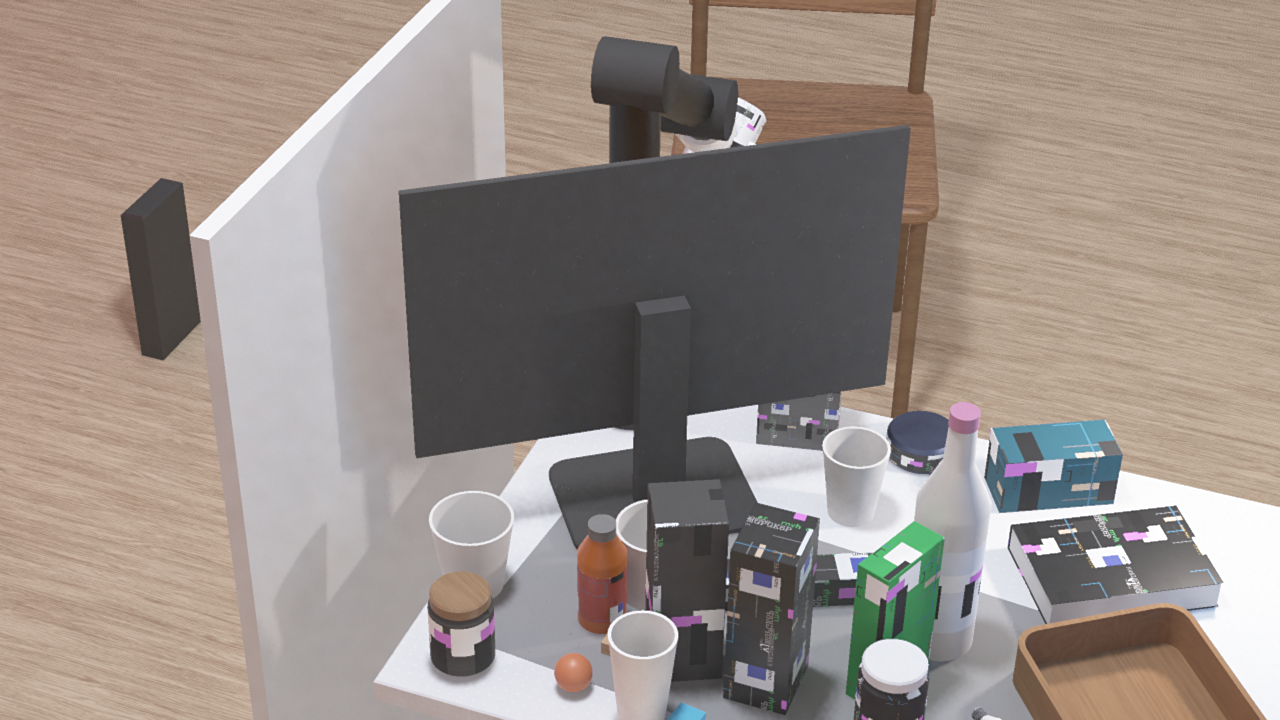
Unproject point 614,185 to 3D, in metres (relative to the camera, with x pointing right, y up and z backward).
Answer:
(-0.026, 0.179, -2.187)

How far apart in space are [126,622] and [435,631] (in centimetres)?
123.8

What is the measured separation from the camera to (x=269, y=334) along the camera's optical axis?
6.852 feet

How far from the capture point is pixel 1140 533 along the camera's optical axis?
2.358 m

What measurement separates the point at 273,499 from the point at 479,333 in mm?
276

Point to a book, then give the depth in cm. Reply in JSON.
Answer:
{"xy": [1113, 563], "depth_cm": 231.6}

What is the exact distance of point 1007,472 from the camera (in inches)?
94.58

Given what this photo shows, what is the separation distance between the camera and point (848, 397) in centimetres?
375.9

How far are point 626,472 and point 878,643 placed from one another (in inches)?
18.82

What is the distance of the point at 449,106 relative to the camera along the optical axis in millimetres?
2390

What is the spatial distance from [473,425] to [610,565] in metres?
0.231

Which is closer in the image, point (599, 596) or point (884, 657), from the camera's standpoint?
point (884, 657)

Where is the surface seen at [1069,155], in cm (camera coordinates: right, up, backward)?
(89.8, 42.8, -445.5)

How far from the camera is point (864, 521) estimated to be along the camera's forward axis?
2.414m

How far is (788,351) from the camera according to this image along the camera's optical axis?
2.376 meters

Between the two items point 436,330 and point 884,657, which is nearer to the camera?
point 884,657

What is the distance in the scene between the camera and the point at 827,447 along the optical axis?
2.398m

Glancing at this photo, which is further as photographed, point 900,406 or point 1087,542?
point 900,406

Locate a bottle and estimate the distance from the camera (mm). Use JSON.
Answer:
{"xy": [963, 531], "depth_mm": 2135}
